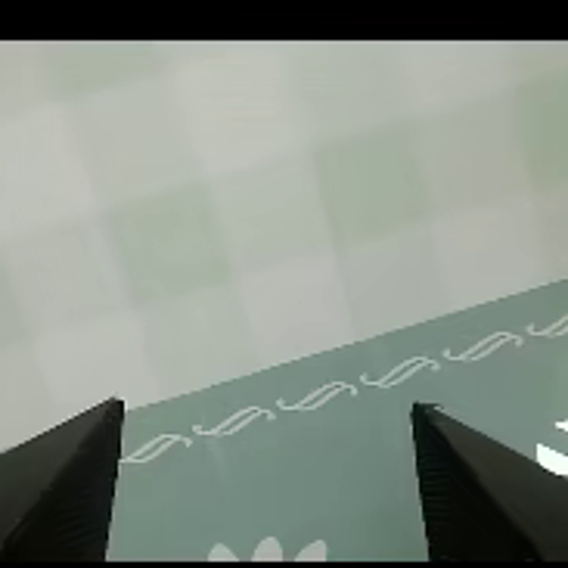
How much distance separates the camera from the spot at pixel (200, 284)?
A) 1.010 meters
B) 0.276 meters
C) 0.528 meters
B
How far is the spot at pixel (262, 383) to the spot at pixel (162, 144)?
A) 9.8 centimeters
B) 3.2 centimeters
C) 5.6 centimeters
A
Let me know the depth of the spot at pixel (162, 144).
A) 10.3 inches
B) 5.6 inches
A
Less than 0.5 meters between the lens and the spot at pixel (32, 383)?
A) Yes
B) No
A
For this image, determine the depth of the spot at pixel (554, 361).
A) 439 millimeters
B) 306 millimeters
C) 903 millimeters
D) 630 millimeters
B
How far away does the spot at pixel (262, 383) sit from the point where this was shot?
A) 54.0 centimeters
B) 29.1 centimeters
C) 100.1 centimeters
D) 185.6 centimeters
B
